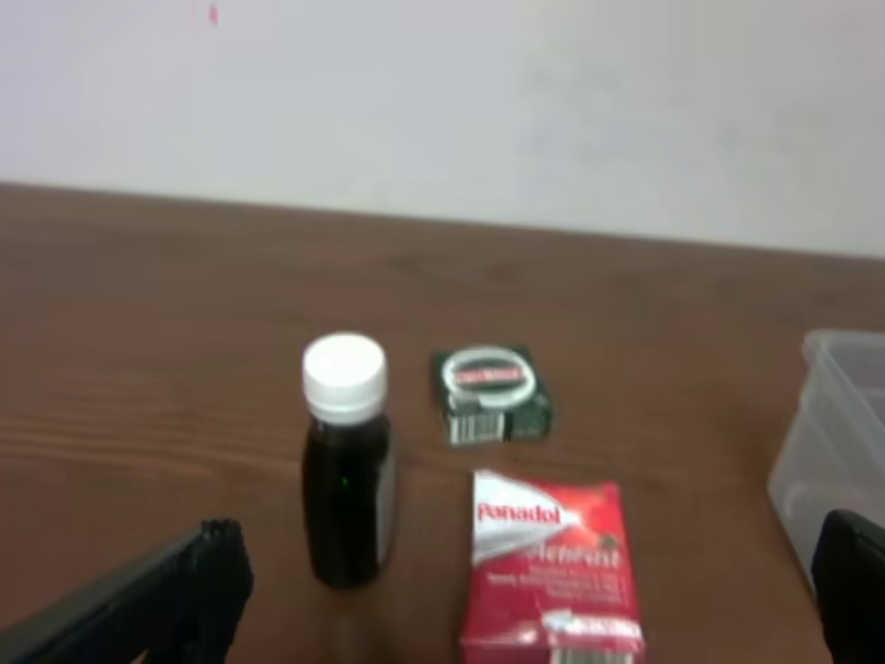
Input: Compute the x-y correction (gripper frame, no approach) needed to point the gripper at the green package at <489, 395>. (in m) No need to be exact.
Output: Left 0.02 meters / down 0.11 meters
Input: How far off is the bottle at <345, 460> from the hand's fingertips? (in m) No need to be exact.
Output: Approximately 0.14 meters
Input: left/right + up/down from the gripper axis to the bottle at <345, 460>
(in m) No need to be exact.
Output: Left 0.06 meters / down 0.07 meters
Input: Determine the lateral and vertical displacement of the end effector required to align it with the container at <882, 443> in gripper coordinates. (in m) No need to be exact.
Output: Right 0.15 meters / down 0.07 meters
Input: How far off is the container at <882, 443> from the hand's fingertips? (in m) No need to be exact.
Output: Approximately 0.21 meters
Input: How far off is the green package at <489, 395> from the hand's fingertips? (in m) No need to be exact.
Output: Approximately 0.25 meters
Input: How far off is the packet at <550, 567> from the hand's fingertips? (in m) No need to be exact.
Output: Approximately 0.16 meters
